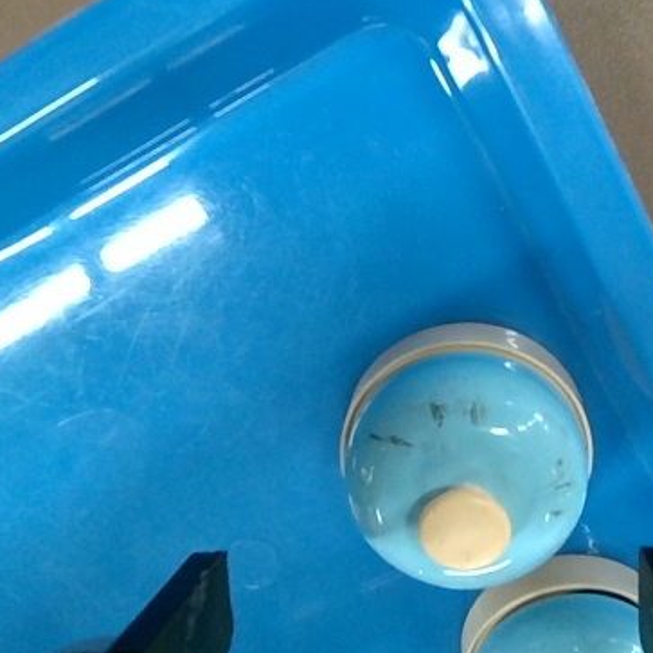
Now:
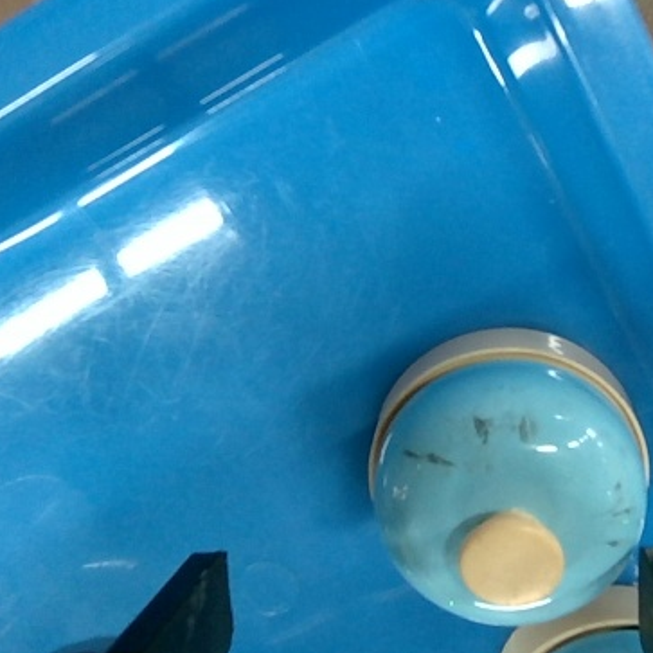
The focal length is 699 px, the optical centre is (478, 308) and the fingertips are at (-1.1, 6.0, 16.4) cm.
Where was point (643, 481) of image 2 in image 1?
[584, 456]
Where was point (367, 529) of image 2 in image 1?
[341, 505]
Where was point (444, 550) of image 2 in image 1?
[406, 521]
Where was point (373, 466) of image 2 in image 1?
[343, 449]
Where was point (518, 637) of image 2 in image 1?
[482, 602]
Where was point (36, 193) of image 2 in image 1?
[33, 205]
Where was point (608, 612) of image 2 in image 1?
[559, 578]
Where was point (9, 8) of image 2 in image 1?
[9, 44]
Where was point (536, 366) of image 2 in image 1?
[486, 356]
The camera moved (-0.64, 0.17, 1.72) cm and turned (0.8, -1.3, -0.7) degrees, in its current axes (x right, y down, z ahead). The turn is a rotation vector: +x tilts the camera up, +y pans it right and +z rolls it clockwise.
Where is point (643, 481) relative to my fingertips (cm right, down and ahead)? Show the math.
In image 1: (584, 456)
Lens distortion: small
Corrected for the turn = (584, 456) rotated by (-0.8, 1.3, 0.7) degrees = (599, 468)
Disparity in x = 599 - 643 = -44 px
Pixels from centre = 599 - 478 = 121 px
Depth = (focal length × move right - pixels from centre × move ahead) / disparity = (699 × (-0.64) - 121 × 1.72) / (-44) = (-447.36 - 208.12) / (-44) = -655.48 / (-44) = 14.9 cm
Right of the camera = (x - centre x) × depth / focal length = (643 - 478) × 14.9 / 699 = 3.5 cm
Down from the camera = (y - centre y) × depth / focal length = (481 - 308) × 14.9 / 699 = 3.7 cm
Offset = (right, down, depth) - fingertips = (3.5, 3.7, 14.9) - (-1.1, 6.0, 16.4) = (4.6, -2.3, -1.5) cm
Between the fingers? no
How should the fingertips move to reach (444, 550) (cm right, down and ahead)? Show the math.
In image 1: (406, 521)
Lens distortion: small
Corrected for the turn = (406, 521) rotated by (-0.8, 1.3, 0.7) degrees = (419, 530)
Disparity in x = 419 - 444 = -25 px
Pixels from centre = 419 - 478 = -59 px
Depth = (focal length × move right - pixels from centre × move ahead) / disparity = (699 × (-0.64) - (-59) × 1.72) / (-25) = (-447.36 - (-101.48)) / (-25) = -345.88 / (-25) = 13.8 cm
Right of the camera = (x - centre x) × depth / focal length = (444 - 478) × 13.8 / 699 = -0.7 cm
Down from the camera = (y - centre y) × depth / focal length = (550 - 308) × 13.8 / 699 = 4.8 cm
Offset = (right, down, depth) - fingertips = (-0.7, 4.8, 13.8) - (-1.1, 6.0, 16.4) = (0.4, -1.2, -2.6) cm
Between the fingers? maybe
